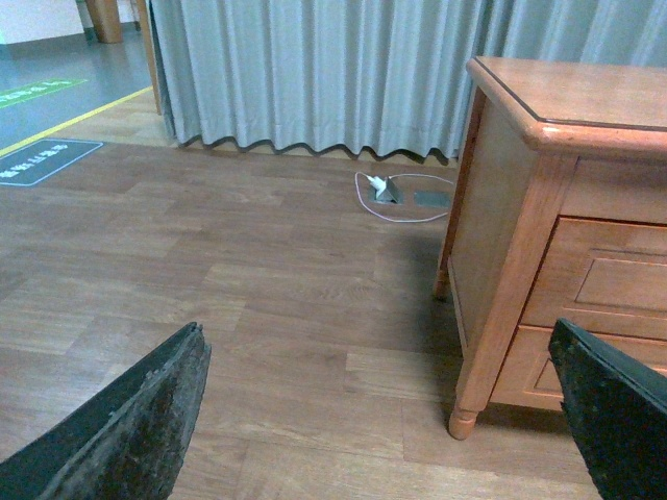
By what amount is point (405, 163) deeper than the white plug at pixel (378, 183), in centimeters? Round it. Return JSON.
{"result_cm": 25}
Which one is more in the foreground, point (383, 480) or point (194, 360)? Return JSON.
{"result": "point (194, 360)"}
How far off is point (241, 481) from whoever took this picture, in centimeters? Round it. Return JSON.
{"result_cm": 61}
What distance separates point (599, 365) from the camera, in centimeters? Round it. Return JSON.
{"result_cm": 8}
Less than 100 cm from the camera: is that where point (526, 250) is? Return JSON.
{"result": true}
